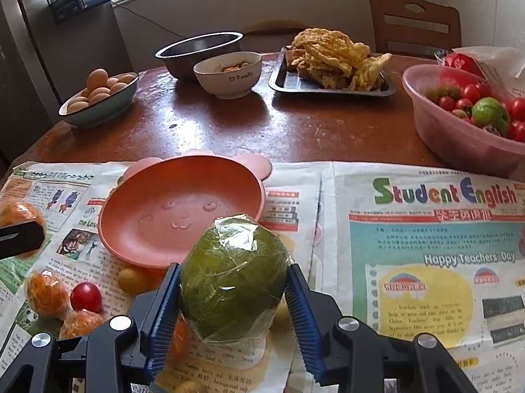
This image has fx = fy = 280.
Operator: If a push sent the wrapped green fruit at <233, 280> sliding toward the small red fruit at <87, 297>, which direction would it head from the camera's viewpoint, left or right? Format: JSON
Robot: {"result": "left"}
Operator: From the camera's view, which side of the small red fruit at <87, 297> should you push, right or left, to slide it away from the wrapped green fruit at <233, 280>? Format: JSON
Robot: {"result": "right"}
